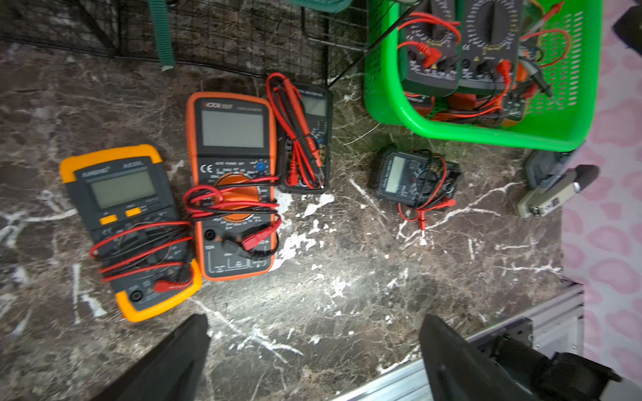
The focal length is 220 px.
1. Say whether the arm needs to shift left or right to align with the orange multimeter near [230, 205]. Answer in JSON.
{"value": "left"}
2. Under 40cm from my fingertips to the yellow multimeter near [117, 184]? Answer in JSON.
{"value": true}
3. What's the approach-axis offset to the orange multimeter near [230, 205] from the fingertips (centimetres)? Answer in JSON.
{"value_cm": 12.6}
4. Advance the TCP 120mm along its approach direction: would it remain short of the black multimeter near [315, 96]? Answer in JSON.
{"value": true}
